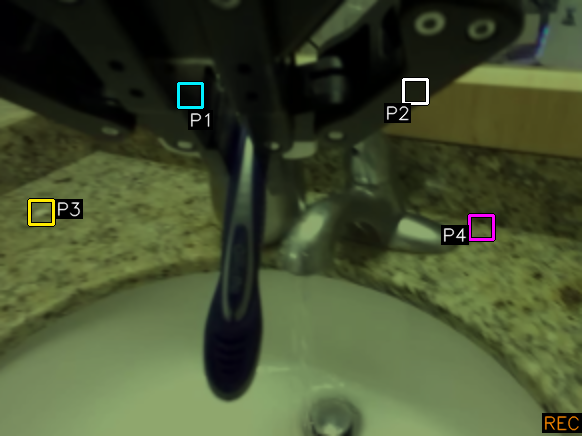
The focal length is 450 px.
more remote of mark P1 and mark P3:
mark P3
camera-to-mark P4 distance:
402 mm
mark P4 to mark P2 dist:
339 mm
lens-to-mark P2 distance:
98 mm
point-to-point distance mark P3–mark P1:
465 mm
